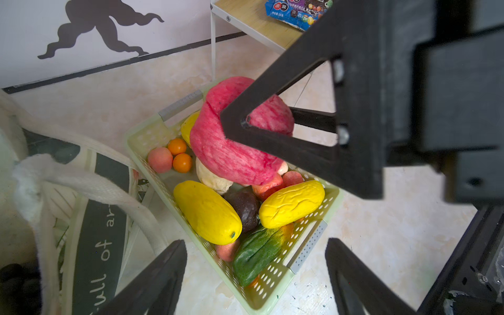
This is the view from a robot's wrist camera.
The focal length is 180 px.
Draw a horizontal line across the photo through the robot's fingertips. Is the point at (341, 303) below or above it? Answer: The point at (341, 303) appears below the robot's fingertips in the photo.
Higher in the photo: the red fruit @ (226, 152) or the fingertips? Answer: The red fruit @ (226, 152) is higher in the photo.
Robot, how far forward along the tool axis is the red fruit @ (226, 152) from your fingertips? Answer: Close to 36 mm.
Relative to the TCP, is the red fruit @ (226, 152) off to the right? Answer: nope
